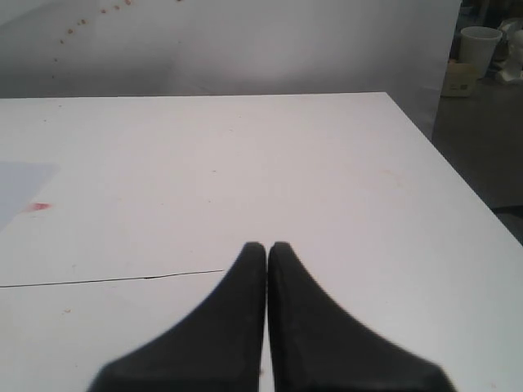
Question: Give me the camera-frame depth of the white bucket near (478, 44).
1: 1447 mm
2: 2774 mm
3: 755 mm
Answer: 2: 2774 mm

